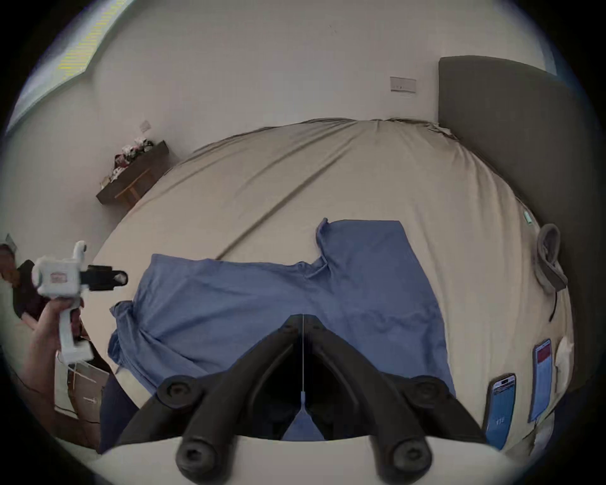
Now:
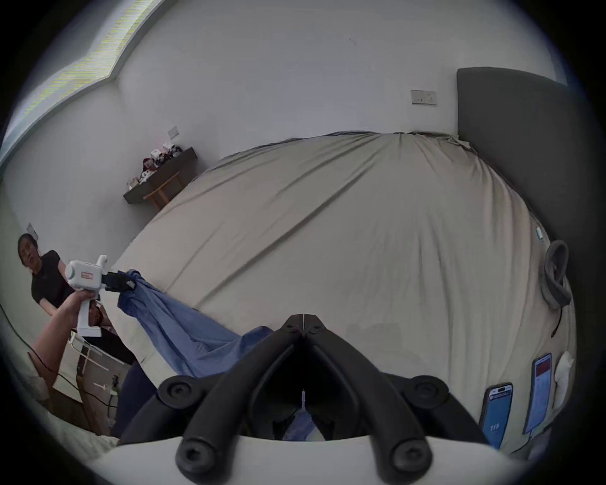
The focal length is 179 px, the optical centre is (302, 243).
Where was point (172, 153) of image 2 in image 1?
[144, 148]
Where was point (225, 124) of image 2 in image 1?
[197, 116]
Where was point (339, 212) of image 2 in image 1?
[311, 198]
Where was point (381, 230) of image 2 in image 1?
[358, 215]
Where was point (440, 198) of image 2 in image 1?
[421, 182]
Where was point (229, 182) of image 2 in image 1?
[199, 174]
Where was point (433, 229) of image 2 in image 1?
[415, 214]
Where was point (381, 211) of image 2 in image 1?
[357, 196]
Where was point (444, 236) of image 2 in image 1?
[428, 220]
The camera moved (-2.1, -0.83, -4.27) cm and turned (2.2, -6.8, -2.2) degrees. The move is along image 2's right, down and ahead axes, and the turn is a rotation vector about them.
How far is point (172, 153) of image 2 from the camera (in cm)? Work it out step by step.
Same point in image 1: (144, 148)
Lens distortion: too large to triangulate
Estimated depth ≈ 134.5 cm
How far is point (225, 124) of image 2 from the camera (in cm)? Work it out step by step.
Same point in image 1: (197, 116)
Lens distortion: too large to triangulate
Estimated depth ≈ 120.8 cm
